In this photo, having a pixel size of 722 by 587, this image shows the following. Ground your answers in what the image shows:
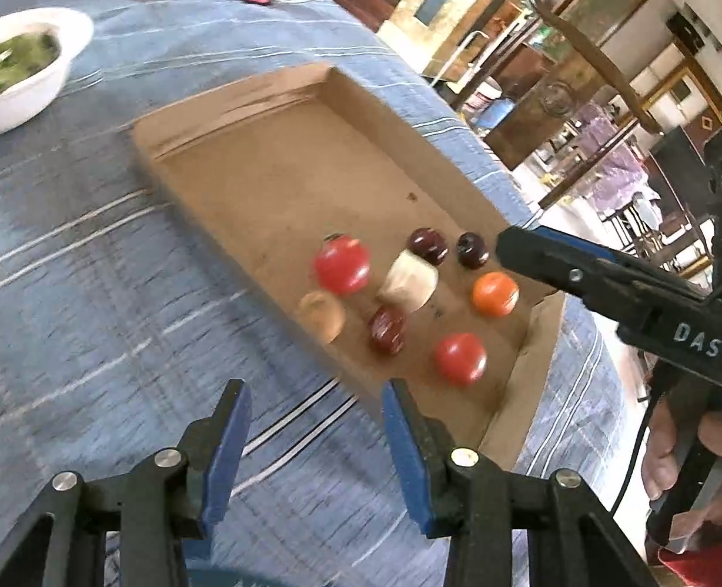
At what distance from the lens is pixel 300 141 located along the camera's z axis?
0.883 ft

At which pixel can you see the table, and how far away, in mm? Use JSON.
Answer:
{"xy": [40, 286], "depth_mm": 133}

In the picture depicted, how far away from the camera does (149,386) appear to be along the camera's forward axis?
0.147 metres

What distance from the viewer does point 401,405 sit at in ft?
0.339

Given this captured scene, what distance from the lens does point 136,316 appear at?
6.16 inches

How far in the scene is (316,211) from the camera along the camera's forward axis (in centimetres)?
24.3

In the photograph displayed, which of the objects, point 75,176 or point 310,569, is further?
point 75,176

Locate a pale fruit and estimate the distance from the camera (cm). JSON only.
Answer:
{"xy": [323, 315], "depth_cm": 18.5}

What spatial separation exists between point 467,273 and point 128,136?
0.281 metres

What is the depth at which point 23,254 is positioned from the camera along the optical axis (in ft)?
0.434

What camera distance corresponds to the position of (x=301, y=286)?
0.211 meters

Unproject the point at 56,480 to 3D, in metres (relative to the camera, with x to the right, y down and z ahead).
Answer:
(-0.068, 0.044, 0.053)

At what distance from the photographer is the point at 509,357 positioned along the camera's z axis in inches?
10.91

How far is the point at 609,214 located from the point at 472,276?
3750mm

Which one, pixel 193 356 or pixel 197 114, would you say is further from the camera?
pixel 197 114

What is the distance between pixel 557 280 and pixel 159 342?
183 millimetres

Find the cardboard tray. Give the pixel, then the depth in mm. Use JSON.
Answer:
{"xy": [239, 104], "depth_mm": 232}

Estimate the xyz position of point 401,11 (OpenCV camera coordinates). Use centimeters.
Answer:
(30.9, -171.6, 172.2)

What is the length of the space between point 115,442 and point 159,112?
18.3cm

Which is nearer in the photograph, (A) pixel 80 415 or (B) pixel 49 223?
(A) pixel 80 415
